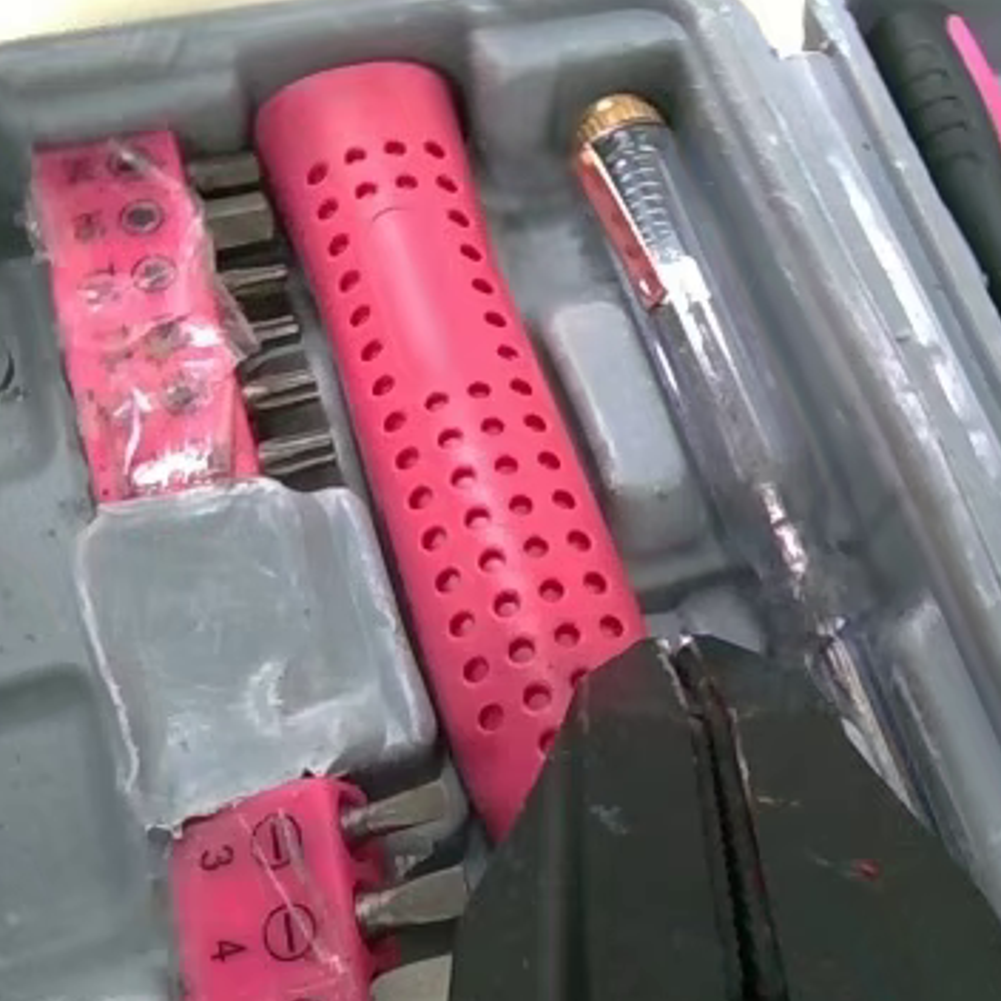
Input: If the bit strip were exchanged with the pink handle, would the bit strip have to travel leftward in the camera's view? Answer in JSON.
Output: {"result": "no"}
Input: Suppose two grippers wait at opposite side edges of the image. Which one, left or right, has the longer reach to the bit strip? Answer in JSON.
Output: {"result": "right"}
